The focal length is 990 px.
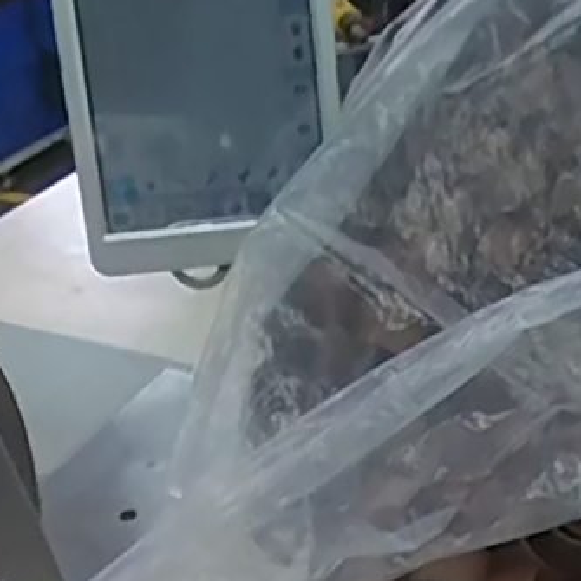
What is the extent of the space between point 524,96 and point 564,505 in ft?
0.506

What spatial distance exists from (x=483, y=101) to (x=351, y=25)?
6.722 ft

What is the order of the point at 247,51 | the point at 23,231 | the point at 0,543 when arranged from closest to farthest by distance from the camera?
the point at 0,543
the point at 247,51
the point at 23,231

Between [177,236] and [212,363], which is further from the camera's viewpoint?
[177,236]

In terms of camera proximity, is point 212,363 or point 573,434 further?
point 212,363

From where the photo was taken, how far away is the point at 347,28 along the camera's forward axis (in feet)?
7.801

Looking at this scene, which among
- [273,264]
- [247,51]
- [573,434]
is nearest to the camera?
[573,434]

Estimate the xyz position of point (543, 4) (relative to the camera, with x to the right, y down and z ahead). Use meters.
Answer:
(0.100, -0.113, 0.398)

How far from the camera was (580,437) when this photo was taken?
313 millimetres

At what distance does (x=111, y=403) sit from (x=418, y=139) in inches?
11.71

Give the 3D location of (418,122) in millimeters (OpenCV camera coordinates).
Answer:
(48, -63, 377)

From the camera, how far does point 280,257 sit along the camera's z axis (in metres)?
0.352

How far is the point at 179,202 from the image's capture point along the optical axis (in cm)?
55.0

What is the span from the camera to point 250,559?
0.999ft

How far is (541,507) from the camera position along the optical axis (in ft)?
1.012

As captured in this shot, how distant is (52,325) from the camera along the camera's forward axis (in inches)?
28.64

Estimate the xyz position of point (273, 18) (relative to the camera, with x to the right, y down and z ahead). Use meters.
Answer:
(-0.009, -0.145, 0.534)

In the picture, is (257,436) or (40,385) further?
(40,385)

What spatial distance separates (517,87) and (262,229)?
0.111 meters

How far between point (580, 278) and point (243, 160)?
0.305 meters

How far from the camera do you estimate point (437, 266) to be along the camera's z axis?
0.365 meters

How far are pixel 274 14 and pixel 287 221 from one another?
0.713ft

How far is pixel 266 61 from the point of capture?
1.773 ft
